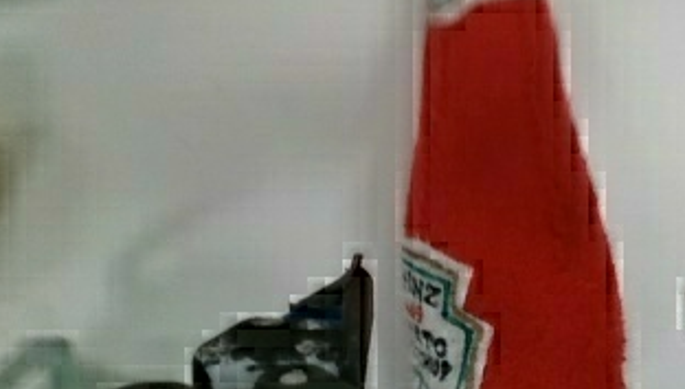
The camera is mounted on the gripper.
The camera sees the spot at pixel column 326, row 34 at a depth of 24.1 cm.
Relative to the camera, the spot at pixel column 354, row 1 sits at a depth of 24.2 cm.
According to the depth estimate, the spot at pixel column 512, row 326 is 21.6 cm from the camera.
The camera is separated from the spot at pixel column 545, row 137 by 22.4 cm.
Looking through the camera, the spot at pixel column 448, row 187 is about 22.6 cm away.
